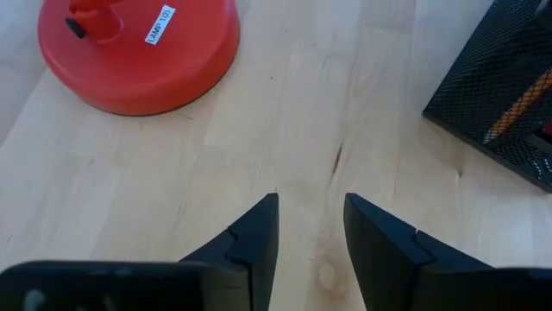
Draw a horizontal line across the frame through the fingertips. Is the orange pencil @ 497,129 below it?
no
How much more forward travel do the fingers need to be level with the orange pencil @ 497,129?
roughly 3.4 inches
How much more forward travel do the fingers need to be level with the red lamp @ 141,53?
roughly 4.3 inches
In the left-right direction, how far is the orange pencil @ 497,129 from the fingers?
right 5.4 inches
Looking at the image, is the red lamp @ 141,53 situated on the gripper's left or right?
left
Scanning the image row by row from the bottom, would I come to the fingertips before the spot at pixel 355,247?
no
